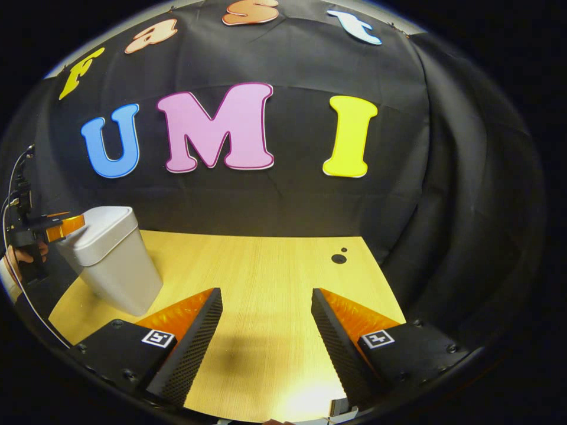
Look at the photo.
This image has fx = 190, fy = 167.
(1) Estimate the camera's range to the surface at (336, 338). I need it in inches. Round it.
Solution: 3 inches.
(2) Looking at this photo, is the surface at (201, 229) or the surface at (177, 156) farther from where the picture was taken?
A. the surface at (201, 229)
B. the surface at (177, 156)
Solution: A. the surface at (201, 229)
(3) From this vantage point, how far off is the surface at (245, 202)?
A. 81 inches
B. 21 inches
C. 41 inches
Solution: B. 21 inches
(4) What's the distance to the surface at (136, 97) from the camera position?
A. 13 inches
B. 55 inches
C. 26 inches
D. 6 inches
Solution: A. 13 inches
(5) Tell me the distance between the surface at (128, 163) and the surface at (336, 338).
A. 27 inches
B. 58 inches
Solution: A. 27 inches
(6) What is the distance between the camera and the surface at (147, 132)?
A. 9 inches
B. 15 inches
Solution: B. 15 inches
(7) From this vantage point, how far off is the surface at (128, 163)?
A. 17 inches
B. 4 inches
C. 37 inches
D. 8 inches
Solution: A. 17 inches
